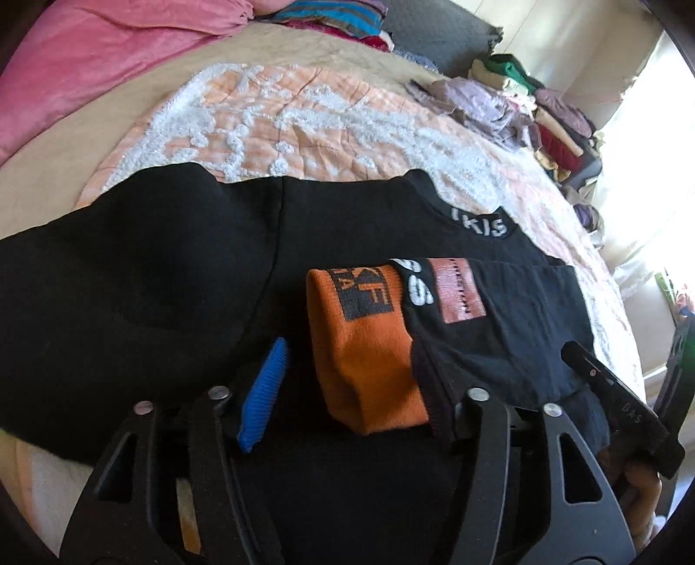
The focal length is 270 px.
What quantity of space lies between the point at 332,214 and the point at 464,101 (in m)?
0.654

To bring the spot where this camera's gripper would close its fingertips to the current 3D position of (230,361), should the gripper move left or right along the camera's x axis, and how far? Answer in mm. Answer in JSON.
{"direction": "left", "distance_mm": 47}

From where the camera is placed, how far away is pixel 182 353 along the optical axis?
0.090m

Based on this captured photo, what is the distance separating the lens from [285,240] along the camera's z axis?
0.454 ft

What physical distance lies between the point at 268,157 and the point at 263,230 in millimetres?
89

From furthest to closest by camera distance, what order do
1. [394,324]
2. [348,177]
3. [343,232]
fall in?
1. [348,177]
2. [343,232]
3. [394,324]

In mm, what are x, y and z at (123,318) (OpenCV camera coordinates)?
(-99, 18, 87)

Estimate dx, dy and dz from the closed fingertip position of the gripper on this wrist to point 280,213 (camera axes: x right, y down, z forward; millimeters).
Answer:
(-37, -71, 16)

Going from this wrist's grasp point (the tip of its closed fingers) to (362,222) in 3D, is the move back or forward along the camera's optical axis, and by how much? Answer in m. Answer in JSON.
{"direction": "forward", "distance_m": 0.037}

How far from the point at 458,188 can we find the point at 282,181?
0.221 metres

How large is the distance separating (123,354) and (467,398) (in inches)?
5.08

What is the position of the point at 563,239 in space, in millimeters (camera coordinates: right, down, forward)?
(417, -73, 387)

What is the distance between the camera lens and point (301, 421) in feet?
0.323

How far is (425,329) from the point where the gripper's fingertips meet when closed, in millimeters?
47

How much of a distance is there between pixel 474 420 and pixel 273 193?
5.94 inches

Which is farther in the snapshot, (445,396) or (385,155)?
(385,155)

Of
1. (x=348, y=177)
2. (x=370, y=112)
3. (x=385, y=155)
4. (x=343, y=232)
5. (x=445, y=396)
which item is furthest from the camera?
(x=370, y=112)

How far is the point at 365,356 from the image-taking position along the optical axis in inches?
4.39

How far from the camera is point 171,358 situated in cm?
8.6

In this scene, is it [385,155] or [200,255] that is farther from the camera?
[385,155]

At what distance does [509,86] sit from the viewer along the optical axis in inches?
42.00

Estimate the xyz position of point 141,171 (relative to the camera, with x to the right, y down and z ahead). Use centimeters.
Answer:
(-10.0, -5.1, 9.5)

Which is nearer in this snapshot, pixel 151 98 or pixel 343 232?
pixel 343 232

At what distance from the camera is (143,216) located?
0.309 feet

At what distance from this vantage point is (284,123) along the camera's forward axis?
0.233 m

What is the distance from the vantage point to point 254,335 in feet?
0.356

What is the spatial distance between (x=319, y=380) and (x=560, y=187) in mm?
1896
